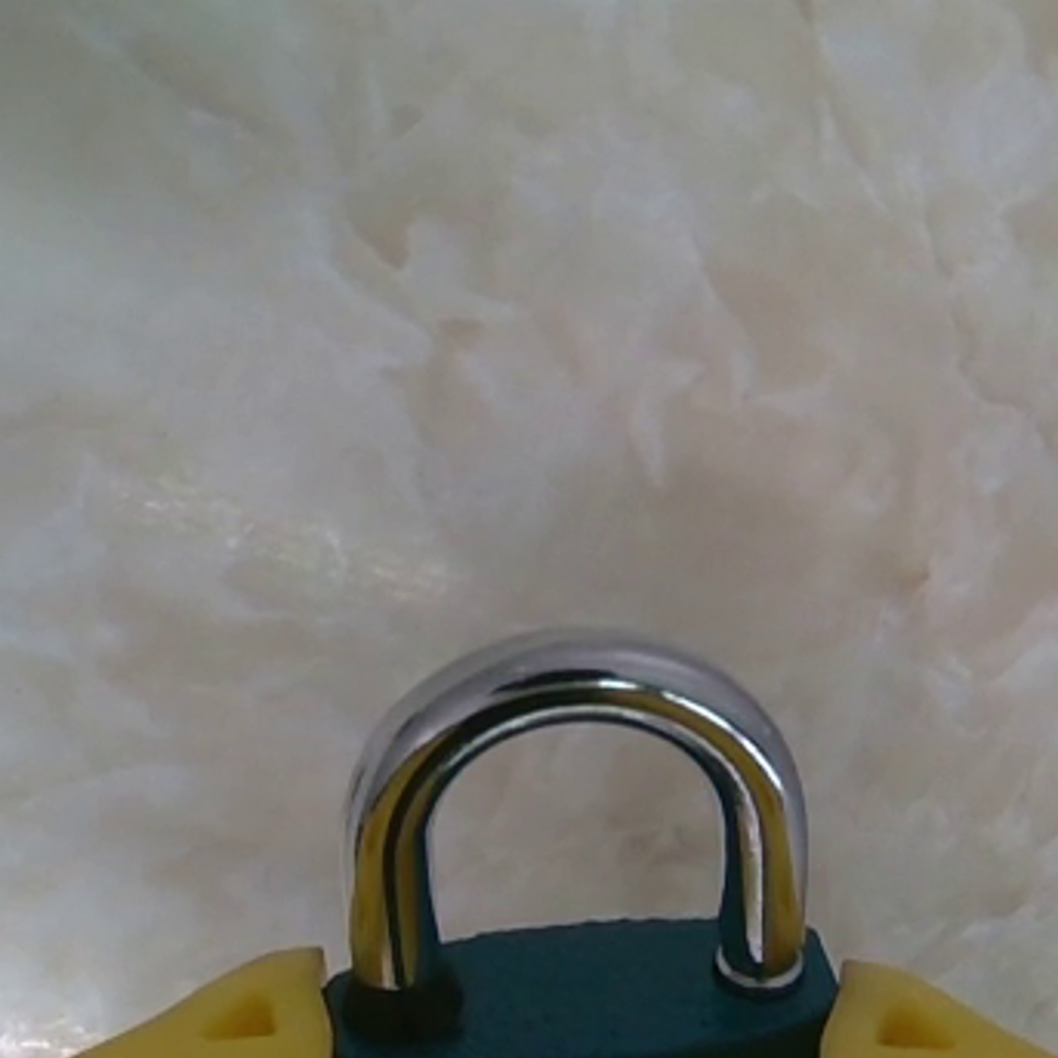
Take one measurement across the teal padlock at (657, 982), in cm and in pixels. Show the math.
Physical size ≈ 3.6 cm
Edges: (334, 982), (834, 982)
Size in pixels = 834 - 334 = 500 px
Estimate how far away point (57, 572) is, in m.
0.183
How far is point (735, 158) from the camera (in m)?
0.230
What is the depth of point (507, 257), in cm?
21.0
